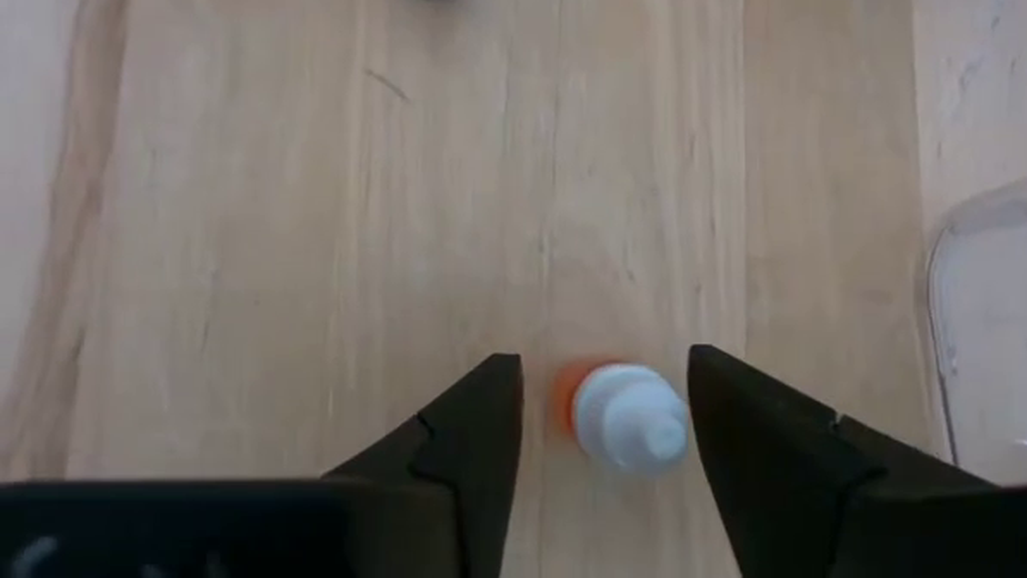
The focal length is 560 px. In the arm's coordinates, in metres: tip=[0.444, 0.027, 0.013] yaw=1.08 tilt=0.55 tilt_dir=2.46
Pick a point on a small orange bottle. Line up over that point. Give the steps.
Small orange bottle: at (614, 413)
Going straight down, the gripper lands at: (606, 364)
Offset right in the image ≈ -0.004 m
Offset up in the image ≈ -0.008 m
Image right, in the arm's axes = (cos(yaw), sin(yaw)) = (cos(1.08), sin(1.08)) = (0.471, 0.882)
Image up, in the arm's axes = (-sin(yaw), cos(yaw)) = (-0.882, 0.471)
Move = offset right × image right + offset up × image up = -0.004 × (0.471, 0.882) + (-0.008) × (-0.882, 0.471) = (0.005, -0.007) m
Target = tip + move = (0.444, 0.027) + (0.005, -0.007) = (0.449, 0.020) m
Distance to move = √(0.005² + (-0.007)²) = 0.009 m
Lined up before the move (within 0.02 m)? 0.009 < 0.02, so yes
